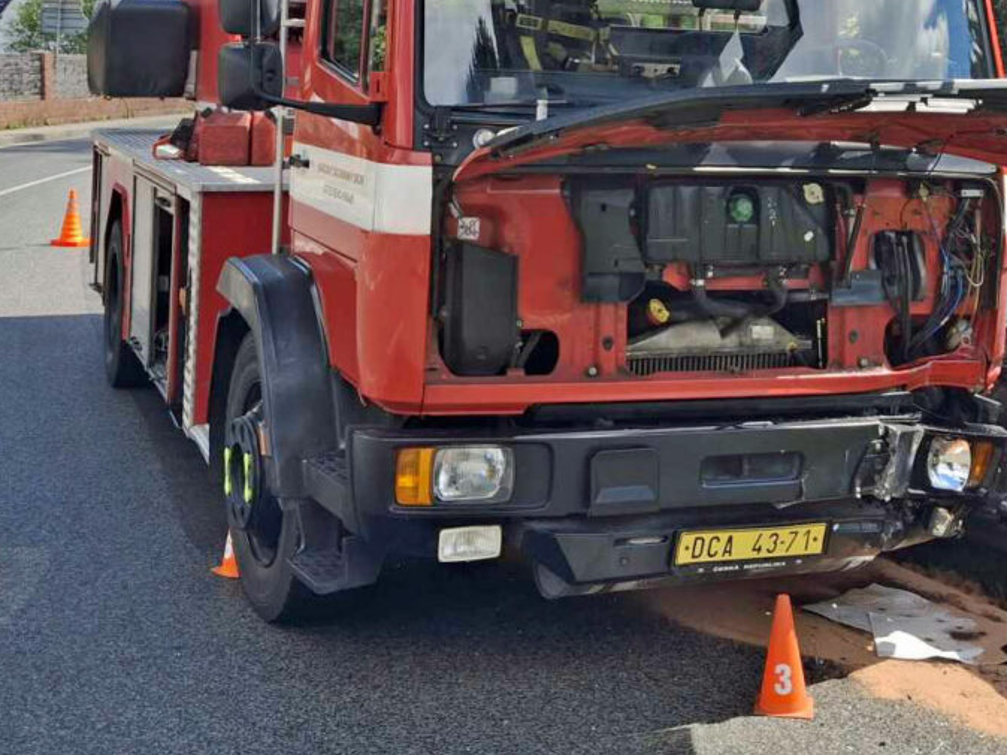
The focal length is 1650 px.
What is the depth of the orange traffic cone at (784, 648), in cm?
501.2
